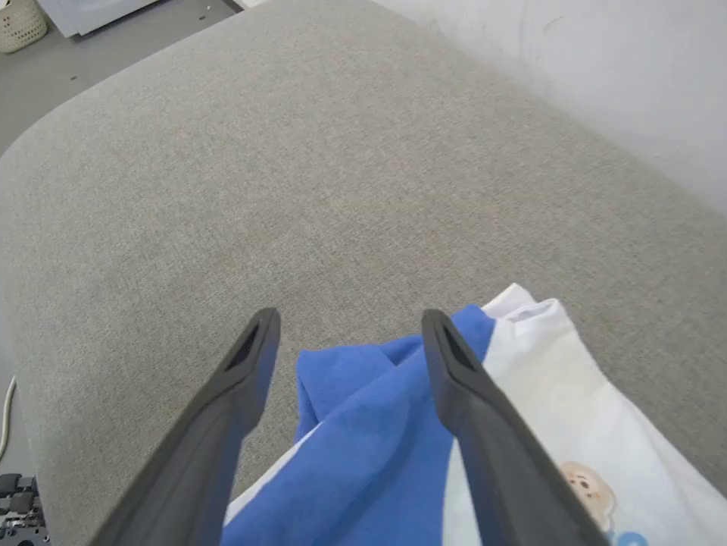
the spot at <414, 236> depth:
25 cm
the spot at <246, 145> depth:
31 cm
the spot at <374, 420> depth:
16 cm
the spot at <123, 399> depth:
22 cm
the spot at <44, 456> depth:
21 cm
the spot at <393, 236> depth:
25 cm
